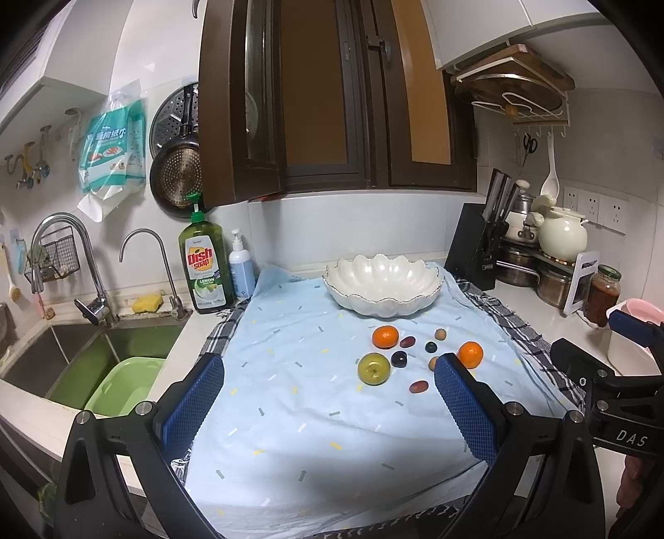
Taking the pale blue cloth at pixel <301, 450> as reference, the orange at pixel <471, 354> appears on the right side in the photo.
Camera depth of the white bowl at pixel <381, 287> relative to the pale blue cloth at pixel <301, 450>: farther.
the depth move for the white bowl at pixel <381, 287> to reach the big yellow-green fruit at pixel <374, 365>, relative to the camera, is closer
